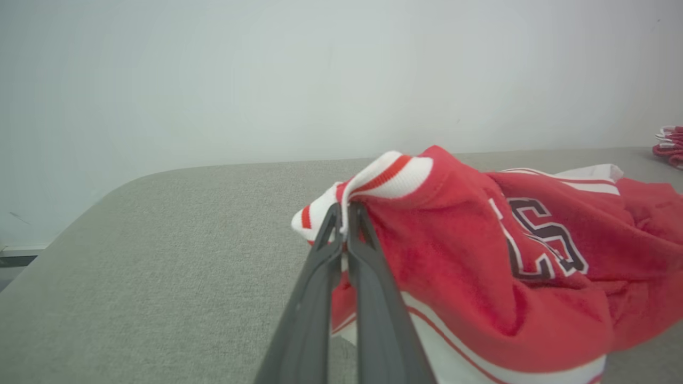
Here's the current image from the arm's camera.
Prompt: Straight-line distance, the spot at pixel column 561, row 120 to the spot at pixel column 493, row 133? [millimetres]
Response: 162

Prompt: The spot at pixel column 106, row 202 nearer to the lens than the spot at pixel column 561, row 120?
Response: yep

Prompt: When you look at this photo, can you tell me which of the two, the spot at pixel column 209, row 25 or the spot at pixel column 134, row 242, is positioned farther away from the camera that took it?
Response: spot at pixel column 209, row 25

